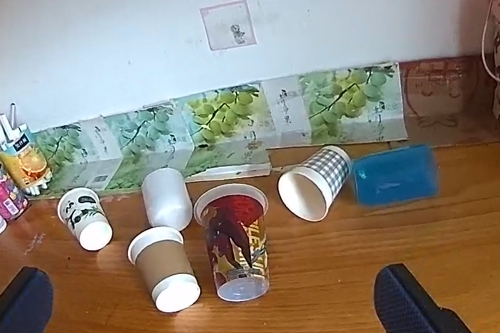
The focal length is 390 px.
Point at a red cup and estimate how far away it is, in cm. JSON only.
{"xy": [231, 210], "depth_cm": 42.5}
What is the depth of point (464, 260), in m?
0.344
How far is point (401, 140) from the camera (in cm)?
52.7
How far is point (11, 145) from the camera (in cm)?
68.6
